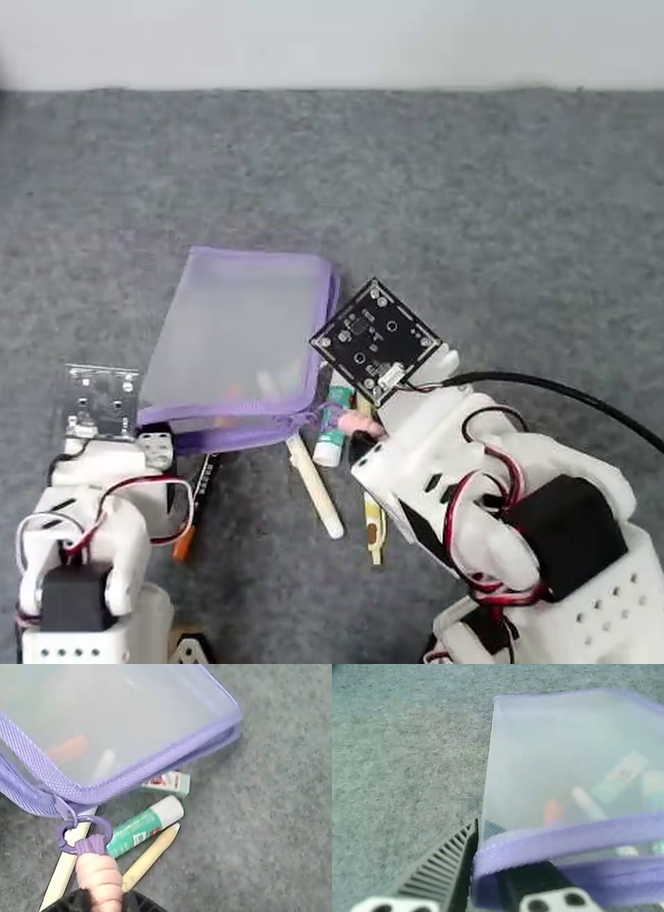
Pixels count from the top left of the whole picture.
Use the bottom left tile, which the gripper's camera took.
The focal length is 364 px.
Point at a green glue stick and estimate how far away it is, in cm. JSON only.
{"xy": [142, 828], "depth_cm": 26.9}
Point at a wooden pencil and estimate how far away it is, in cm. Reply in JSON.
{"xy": [151, 856], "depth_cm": 27.5}
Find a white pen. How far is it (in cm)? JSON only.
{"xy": [61, 879], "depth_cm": 26.3}
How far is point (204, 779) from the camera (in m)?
0.306
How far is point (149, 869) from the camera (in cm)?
28.3
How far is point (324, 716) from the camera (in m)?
0.338
